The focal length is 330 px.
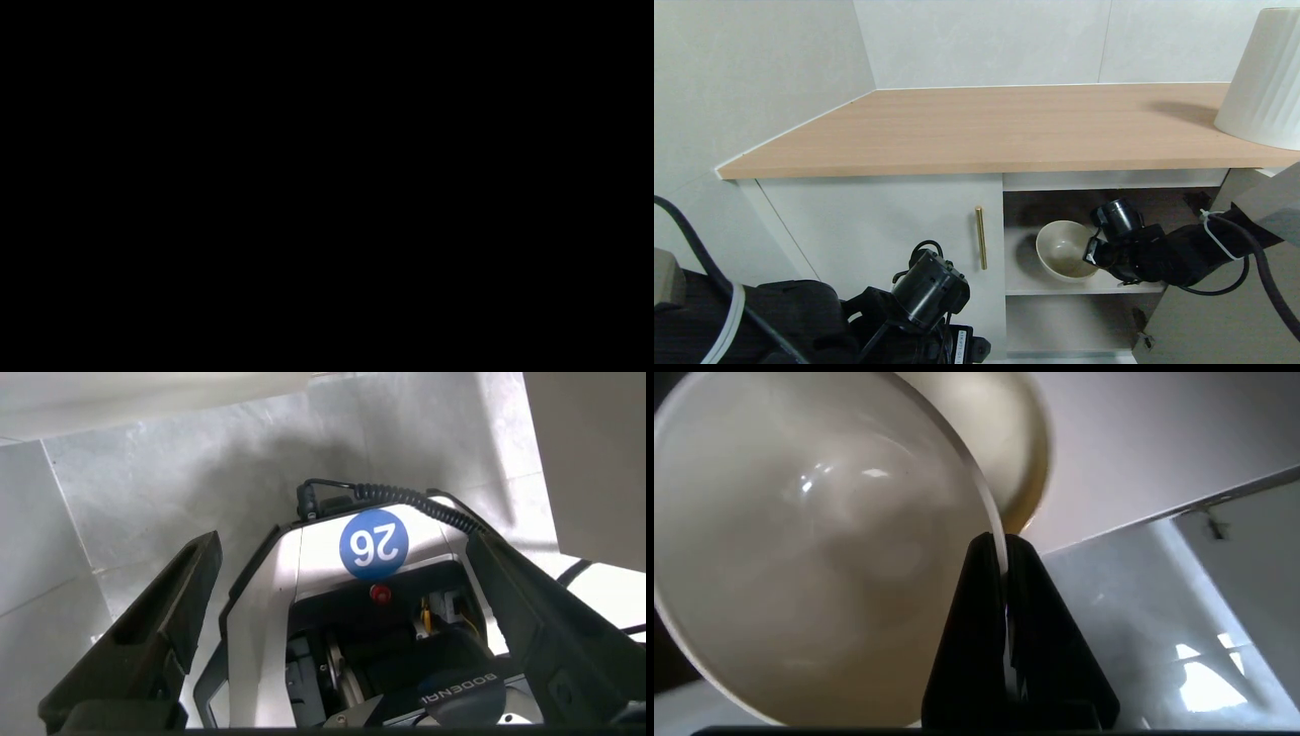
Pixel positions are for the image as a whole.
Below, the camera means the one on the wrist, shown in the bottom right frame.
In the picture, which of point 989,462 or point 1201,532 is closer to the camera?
point 989,462

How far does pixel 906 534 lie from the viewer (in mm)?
188

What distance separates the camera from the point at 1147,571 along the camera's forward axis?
586 millimetres

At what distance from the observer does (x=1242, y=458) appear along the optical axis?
195 mm

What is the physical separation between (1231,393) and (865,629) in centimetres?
25.8

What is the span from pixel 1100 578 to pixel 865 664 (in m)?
0.517

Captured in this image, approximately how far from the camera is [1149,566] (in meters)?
0.585

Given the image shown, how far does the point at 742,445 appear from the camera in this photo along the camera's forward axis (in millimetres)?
153

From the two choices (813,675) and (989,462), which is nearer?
(813,675)

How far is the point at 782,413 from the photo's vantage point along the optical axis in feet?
0.494

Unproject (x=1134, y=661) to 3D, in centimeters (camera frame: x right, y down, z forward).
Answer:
(29.1, 20.1, 60.1)

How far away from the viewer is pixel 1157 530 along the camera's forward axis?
58.1cm

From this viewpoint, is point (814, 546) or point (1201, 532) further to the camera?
point (1201, 532)

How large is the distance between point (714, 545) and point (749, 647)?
0.175ft

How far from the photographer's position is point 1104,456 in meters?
0.218

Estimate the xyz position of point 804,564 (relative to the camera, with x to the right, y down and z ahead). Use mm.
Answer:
(-98, 7, 187)

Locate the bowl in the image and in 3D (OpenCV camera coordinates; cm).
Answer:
(806, 545), at (-9.7, -0.4, 18.8)

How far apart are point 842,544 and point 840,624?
46mm
